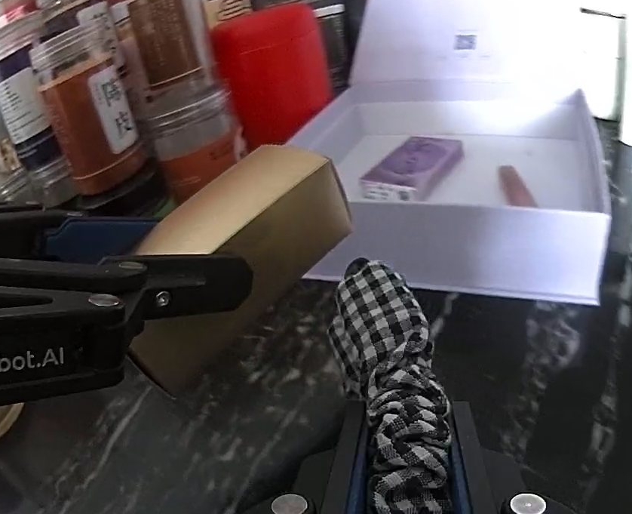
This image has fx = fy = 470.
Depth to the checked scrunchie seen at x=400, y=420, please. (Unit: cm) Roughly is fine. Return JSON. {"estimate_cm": 10}
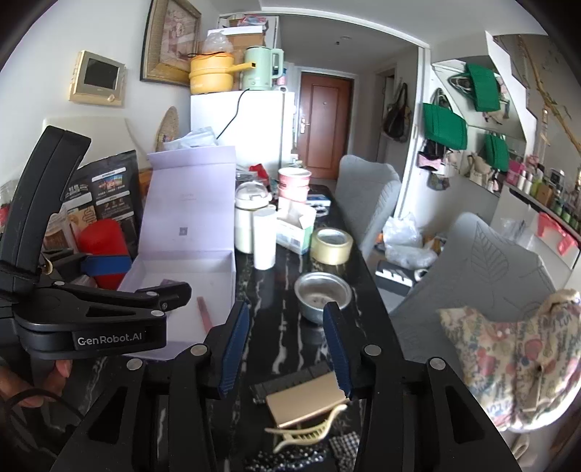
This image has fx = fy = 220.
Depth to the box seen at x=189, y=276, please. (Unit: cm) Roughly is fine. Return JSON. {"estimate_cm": 46}
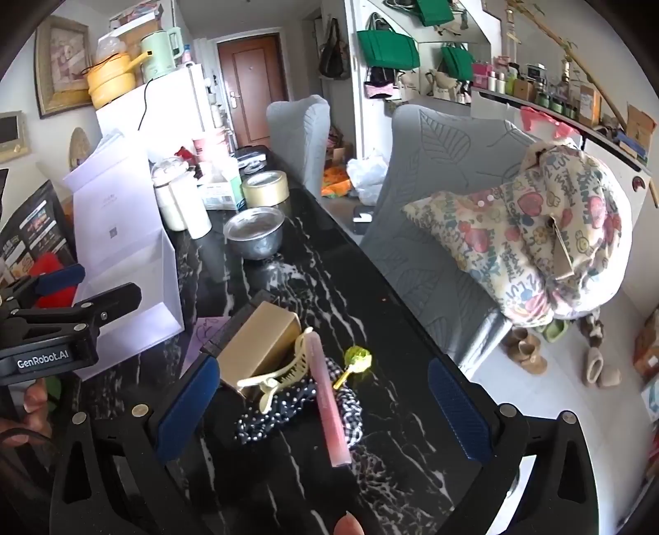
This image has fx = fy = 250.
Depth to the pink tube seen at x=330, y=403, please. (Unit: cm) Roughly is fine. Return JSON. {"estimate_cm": 19}
